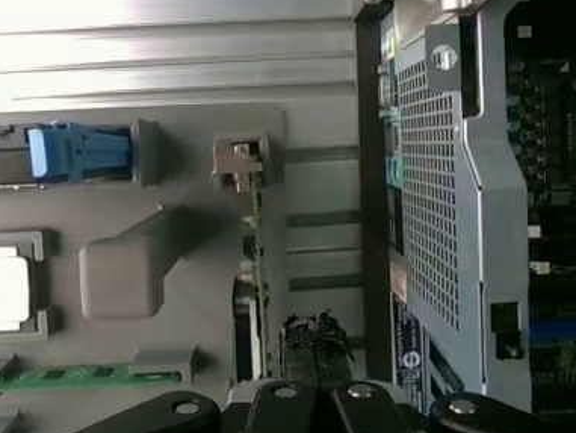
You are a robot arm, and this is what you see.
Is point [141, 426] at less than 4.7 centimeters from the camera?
No.
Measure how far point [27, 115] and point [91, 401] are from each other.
17.9 centimeters.
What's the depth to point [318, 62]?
36.0 centimeters.
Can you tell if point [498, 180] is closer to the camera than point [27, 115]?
Yes.
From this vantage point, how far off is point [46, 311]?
35.6 centimeters.
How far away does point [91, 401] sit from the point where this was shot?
37.4 centimeters.
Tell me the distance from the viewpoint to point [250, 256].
30.3 centimeters.
